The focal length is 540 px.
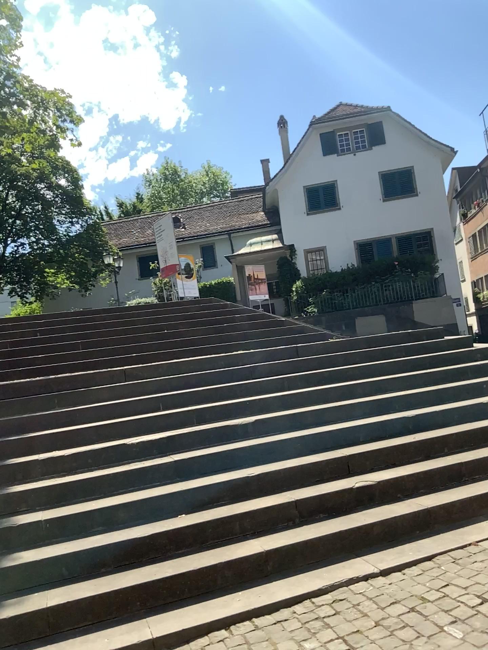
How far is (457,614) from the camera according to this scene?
252cm

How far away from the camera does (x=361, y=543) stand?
3.37 metres

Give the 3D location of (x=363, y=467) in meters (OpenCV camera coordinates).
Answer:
(0.91, 1.11, 4.17)

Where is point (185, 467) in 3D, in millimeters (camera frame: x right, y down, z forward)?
(-452, 1097, 4121)

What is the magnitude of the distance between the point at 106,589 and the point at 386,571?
5.08ft

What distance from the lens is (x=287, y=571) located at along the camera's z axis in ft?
10.3

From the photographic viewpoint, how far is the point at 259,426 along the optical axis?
4801mm

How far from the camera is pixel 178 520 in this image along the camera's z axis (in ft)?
11.5

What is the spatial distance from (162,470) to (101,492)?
49cm

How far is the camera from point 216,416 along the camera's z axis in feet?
16.3

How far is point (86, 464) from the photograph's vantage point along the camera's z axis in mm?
4129

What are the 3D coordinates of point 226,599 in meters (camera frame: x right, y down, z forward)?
(-0.10, 1.48, 2.90)

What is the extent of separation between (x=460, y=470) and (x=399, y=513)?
86cm

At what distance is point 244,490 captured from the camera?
3859 millimetres

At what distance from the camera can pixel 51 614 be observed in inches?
110
